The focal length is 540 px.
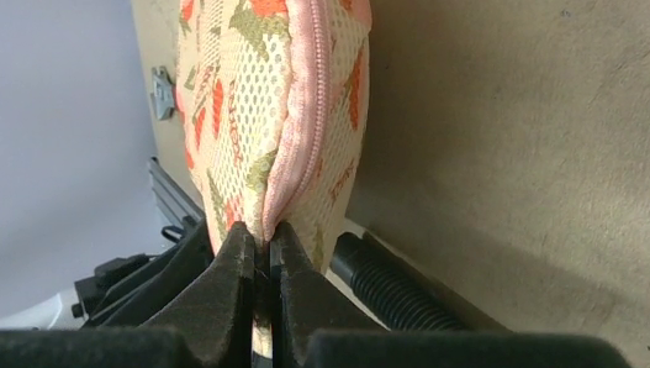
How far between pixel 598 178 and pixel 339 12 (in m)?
0.095

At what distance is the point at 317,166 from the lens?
5.24 inches

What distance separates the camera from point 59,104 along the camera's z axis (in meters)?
0.699

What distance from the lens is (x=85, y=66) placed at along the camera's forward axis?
0.702 m

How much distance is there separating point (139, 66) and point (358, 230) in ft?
1.816

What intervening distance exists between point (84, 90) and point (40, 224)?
202 millimetres

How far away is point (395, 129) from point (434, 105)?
0.031 meters

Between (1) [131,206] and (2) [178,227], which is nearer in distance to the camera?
(2) [178,227]

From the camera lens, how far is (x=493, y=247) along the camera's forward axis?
0.217 m

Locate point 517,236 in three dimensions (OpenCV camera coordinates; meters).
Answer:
(0.070, 0.019, 0.205)

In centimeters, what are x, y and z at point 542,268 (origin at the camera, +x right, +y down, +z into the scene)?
(7.6, 3.0, 19.9)

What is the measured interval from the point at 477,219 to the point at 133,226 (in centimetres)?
68.4

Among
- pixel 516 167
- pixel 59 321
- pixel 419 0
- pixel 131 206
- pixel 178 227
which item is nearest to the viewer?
pixel 516 167

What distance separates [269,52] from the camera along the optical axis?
0.425ft

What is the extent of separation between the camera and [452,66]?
21.2 centimetres

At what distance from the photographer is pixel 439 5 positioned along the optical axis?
0.209 m

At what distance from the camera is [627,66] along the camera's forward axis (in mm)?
155

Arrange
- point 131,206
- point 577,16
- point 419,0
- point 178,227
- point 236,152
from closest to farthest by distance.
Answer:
point 236,152
point 577,16
point 419,0
point 178,227
point 131,206

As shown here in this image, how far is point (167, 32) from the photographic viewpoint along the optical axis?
55.9cm

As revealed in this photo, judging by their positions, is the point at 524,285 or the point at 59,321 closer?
the point at 524,285

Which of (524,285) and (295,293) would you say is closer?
(295,293)

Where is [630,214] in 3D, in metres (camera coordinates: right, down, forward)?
(0.088, 0.009, 0.165)

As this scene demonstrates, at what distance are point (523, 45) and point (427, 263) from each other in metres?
0.113
